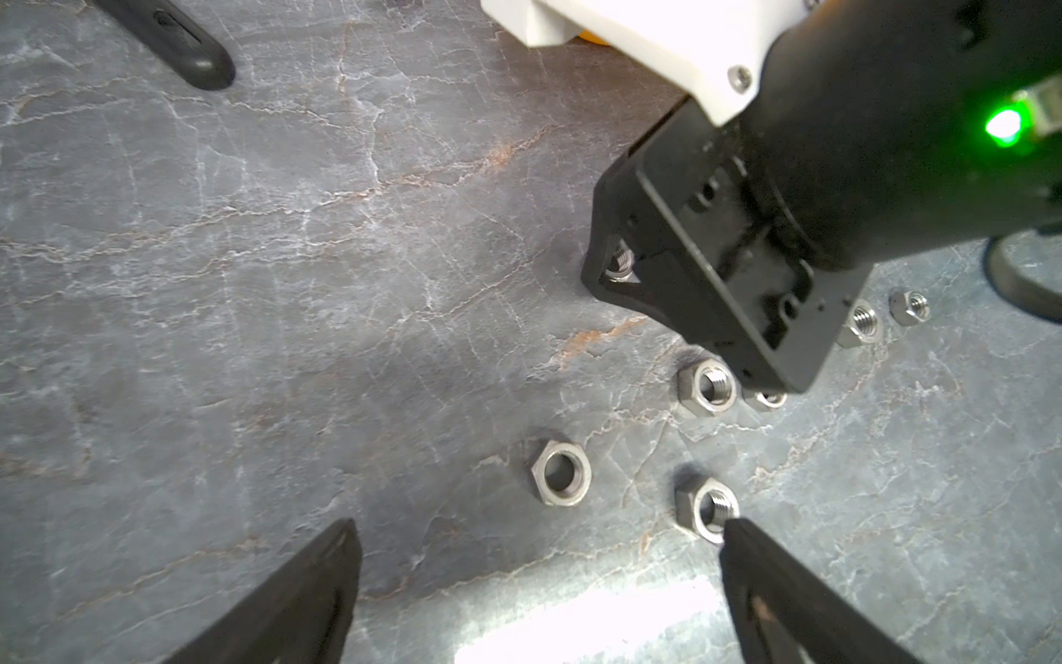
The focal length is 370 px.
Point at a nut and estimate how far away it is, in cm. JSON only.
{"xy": [562, 478], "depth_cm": 16.3}
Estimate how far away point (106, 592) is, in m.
0.123
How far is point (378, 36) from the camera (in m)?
0.197
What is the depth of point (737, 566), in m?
0.087
